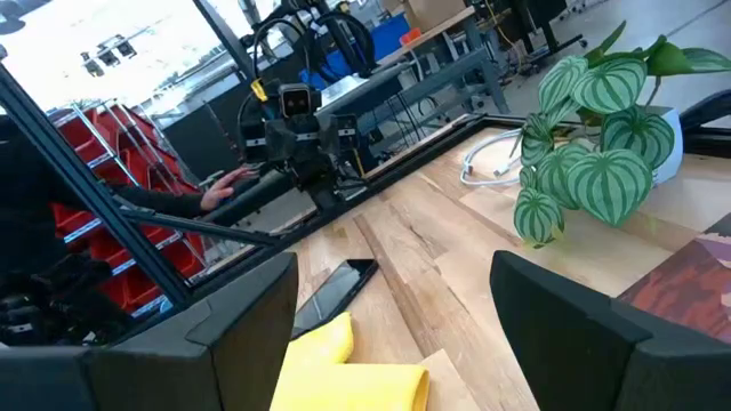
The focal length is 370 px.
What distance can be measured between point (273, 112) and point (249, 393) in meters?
0.59

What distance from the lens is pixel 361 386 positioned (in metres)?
0.28

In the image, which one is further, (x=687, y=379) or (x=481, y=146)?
(x=481, y=146)

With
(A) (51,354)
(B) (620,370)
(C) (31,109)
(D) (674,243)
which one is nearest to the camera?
(A) (51,354)

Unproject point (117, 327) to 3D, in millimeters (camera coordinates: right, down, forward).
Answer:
(-539, 262, 800)

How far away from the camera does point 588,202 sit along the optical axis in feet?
0.99

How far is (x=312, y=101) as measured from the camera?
1.999 ft

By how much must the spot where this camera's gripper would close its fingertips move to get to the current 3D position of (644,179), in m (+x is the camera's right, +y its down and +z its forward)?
(0.204, -0.039, 0.173)

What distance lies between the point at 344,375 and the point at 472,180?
1.298 feet

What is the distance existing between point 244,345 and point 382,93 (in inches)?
47.42

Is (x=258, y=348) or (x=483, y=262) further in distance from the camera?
(x=483, y=262)

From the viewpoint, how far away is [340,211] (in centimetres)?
78.1

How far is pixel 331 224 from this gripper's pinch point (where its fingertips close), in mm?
644

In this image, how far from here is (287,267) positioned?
9.2cm

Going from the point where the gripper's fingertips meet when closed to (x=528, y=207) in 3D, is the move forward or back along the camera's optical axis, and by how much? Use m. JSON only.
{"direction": "forward", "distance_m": 0.239}

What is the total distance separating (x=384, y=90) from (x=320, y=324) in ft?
3.04

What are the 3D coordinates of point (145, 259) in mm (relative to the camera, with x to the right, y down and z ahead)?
(-446, 108, 752)

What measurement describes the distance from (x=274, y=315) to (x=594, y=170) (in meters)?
0.31

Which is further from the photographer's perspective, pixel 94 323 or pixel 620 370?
pixel 94 323

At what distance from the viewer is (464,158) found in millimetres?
691

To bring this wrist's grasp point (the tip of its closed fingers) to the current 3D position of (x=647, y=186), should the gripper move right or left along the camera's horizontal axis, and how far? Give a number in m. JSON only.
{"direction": "right", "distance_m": 0.205}

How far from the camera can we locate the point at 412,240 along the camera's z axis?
1.704 feet

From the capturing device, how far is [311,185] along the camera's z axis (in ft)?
2.52

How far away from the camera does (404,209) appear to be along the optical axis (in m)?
0.63

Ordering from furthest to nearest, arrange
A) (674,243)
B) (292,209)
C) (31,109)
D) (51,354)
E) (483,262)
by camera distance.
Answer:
1. (292,209)
2. (31,109)
3. (483,262)
4. (674,243)
5. (51,354)

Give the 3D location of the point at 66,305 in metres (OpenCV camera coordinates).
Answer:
(-0.631, 0.209, 0.778)

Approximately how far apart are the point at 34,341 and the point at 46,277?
125mm
